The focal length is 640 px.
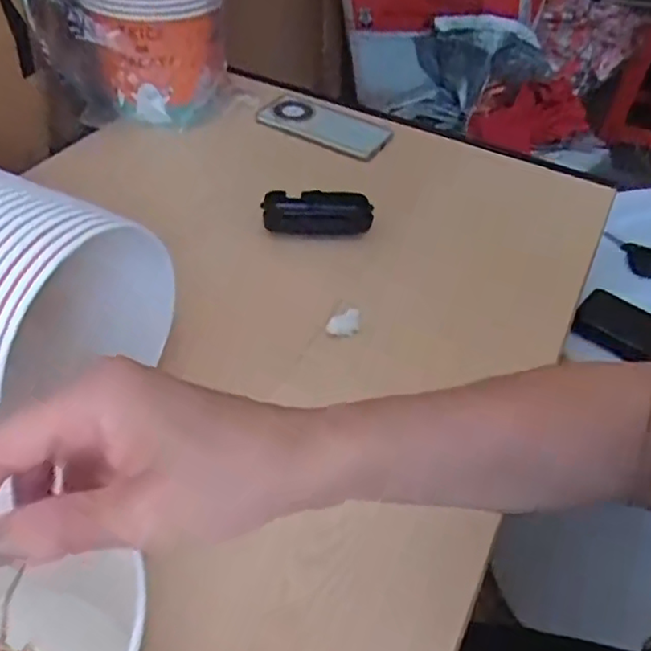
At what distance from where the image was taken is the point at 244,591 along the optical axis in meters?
0.385

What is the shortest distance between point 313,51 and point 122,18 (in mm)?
774

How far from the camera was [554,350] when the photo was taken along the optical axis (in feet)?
2.672

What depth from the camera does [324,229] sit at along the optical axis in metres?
0.648

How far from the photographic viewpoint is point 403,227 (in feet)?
2.449

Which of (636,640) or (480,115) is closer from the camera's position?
(636,640)

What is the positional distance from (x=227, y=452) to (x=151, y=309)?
274 millimetres

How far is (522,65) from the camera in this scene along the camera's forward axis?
133.5 cm

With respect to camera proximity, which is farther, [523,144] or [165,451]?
[523,144]

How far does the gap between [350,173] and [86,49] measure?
1.070 ft

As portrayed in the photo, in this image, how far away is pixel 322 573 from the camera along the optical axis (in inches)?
15.51

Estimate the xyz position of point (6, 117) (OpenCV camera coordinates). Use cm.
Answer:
(-37.3, -24.2, 74.3)

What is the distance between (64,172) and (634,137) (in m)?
2.168

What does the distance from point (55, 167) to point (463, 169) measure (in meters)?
0.461

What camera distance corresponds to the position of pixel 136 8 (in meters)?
0.682

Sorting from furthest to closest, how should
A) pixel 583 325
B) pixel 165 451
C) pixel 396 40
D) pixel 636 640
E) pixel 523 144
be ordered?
pixel 523 144, pixel 396 40, pixel 636 640, pixel 583 325, pixel 165 451

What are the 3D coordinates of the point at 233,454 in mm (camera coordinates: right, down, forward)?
(-33, 46, 229)

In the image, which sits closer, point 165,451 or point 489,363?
point 165,451

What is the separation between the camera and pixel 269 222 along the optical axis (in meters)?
0.646

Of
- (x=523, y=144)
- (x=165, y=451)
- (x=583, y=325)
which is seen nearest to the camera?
(x=165, y=451)

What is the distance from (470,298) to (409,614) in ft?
1.499

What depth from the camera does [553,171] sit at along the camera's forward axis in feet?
2.581

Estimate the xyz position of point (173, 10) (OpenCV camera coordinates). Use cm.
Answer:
(-16.5, -34.2, 69.0)
